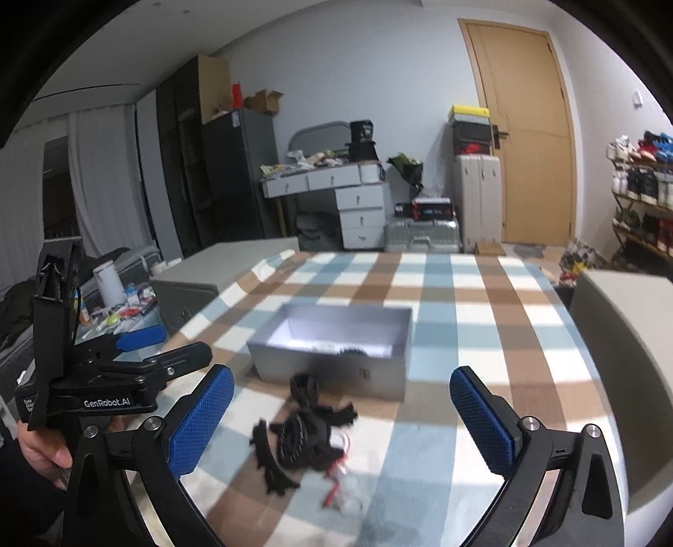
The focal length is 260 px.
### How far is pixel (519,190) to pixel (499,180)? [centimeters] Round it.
62 cm

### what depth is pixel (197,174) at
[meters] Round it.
2.13 m

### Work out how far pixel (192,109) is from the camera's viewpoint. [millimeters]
1774 mm

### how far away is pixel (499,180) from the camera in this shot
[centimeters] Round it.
134 cm

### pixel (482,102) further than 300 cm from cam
No

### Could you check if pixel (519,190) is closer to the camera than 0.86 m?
No

